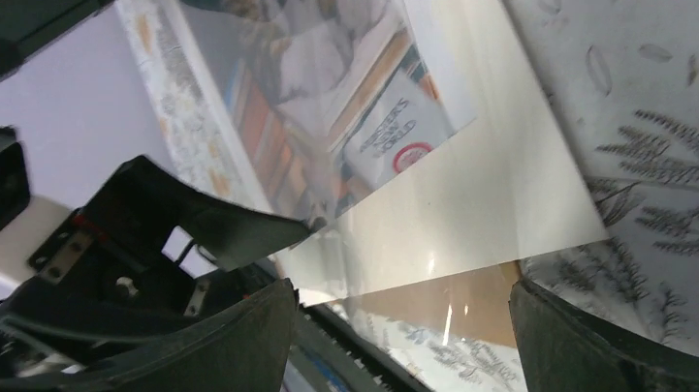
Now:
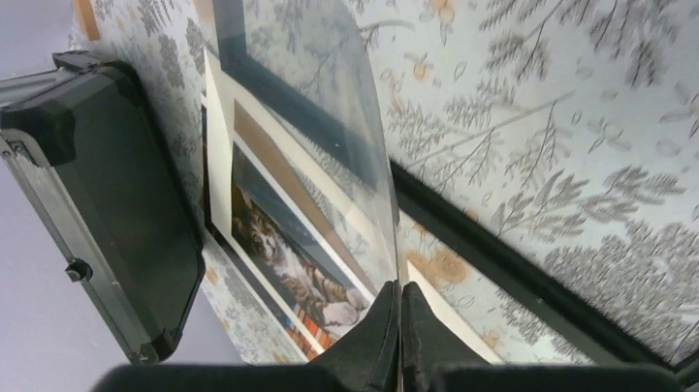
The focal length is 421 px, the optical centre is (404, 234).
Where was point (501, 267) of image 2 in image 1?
out of view
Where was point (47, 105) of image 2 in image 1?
out of view
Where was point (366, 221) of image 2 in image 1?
out of view
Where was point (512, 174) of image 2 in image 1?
out of view
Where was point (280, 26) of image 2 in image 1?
out of view
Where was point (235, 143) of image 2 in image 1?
out of view
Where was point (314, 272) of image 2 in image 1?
out of view
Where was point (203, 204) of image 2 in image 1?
out of view
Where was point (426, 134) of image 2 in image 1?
out of view
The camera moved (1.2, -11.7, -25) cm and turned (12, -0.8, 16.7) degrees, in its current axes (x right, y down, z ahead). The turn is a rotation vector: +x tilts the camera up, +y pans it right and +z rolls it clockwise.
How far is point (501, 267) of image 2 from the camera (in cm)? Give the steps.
In image 1: out of view, so can't triangulate
Estimated depth ≈ 27.0 cm
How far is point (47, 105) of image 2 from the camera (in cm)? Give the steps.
In image 1: out of view, so can't triangulate
Estimated depth ≈ 38.9 cm
